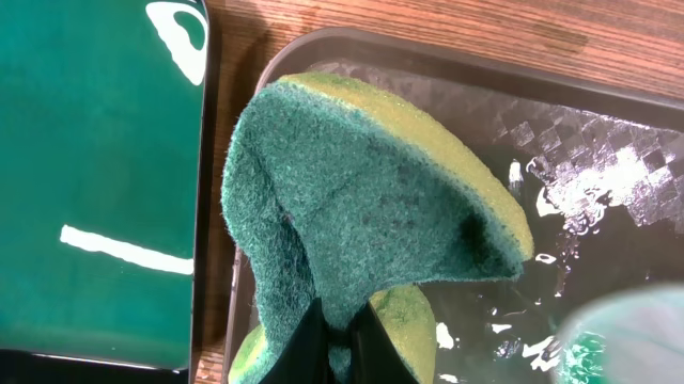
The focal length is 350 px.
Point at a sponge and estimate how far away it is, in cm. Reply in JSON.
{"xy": [369, 209], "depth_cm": 7.5}
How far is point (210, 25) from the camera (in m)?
0.181
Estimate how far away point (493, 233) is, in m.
0.073
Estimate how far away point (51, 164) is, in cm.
21.0
